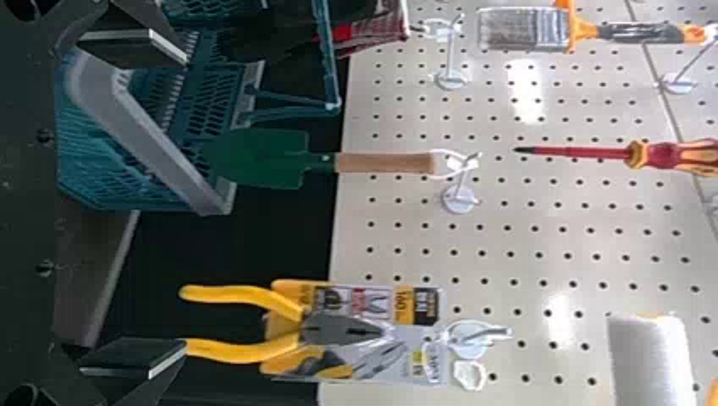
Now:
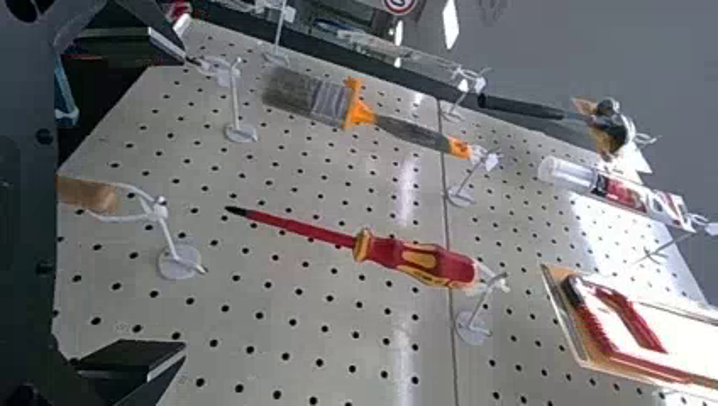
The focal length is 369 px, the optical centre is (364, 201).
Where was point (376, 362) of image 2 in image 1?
[645, 250]
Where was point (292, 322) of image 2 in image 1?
[562, 229]
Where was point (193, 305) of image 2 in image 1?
[483, 229]
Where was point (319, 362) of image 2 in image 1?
[596, 257]
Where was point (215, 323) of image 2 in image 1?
[504, 240]
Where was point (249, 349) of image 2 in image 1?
[538, 254]
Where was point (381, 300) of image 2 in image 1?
[630, 198]
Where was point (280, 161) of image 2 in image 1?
[492, 96]
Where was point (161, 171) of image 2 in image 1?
[409, 131]
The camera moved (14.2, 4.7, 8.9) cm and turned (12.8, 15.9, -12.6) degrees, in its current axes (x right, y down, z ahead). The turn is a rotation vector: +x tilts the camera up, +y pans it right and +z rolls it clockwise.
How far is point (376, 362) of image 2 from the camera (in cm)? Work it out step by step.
Same point in image 1: (645, 250)
Lens distortion: small
Corrected for the turn = (645, 250) rotated by (-12.8, -15.9, 12.6) degrees = (498, 370)
Shift in x = 498 - 376 = 122 px
Pixels from centre = 498 - 364 = 134 px
Depth = (focal length · move right - pixels from centre · move ahead) / shift = (369 · 14.2 - 134 · 8.9) / 122 = (5239.8 - 1192.6) / 122 = 4047.2 / 122 = 33.2 cm
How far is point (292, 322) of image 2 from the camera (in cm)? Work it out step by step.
Same point in image 1: (562, 229)
Lens distortion: small
Corrected for the turn = (562, 229) rotated by (-12.8, -15.9, 12.6) degrees = (433, 338)
Shift in x = 433 - 292 = 141 px
Pixels from centre = 433 - 364 = 69 px
Depth = (focal length · move right - pixels from centre · move ahead) / shift = (369 · 14.2 - 69 · 8.9) / 141 = (5239.8 - 614.1) / 141 = 4625.7 / 141 = 32.8 cm
